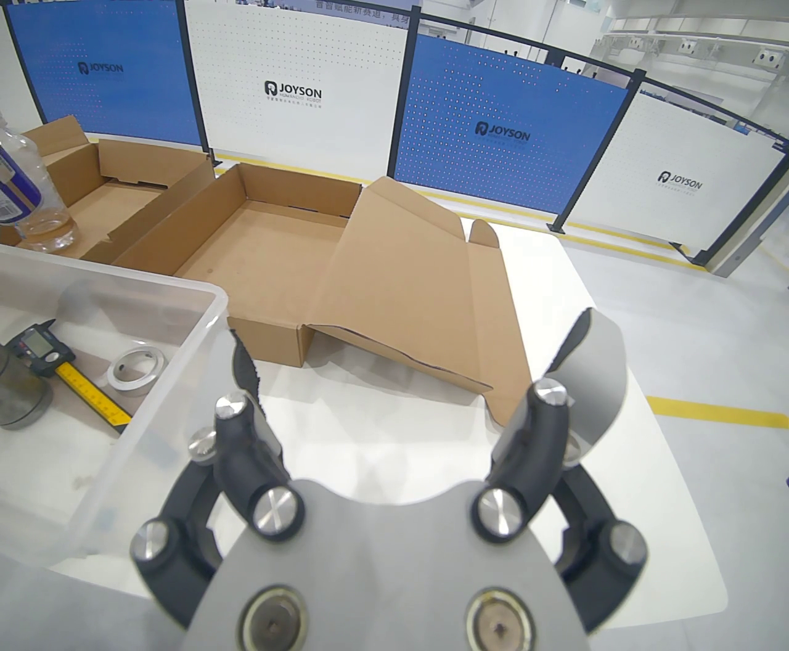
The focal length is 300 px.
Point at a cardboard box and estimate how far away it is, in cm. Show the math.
Position in the image: (392, 281)
Edge pixels: (158, 225), (516, 320)
Apparent span = sqrt((516 - 158)**2 + (320 - 225)**2) = 370 px
Physical span ~ 47.9 cm
Distance from the camera = focal length * physical span / apparent span = 300 * 47.9 / 370 = 38.8 cm
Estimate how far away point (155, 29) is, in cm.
175.8
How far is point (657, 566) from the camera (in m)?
0.231
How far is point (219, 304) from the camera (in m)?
0.233
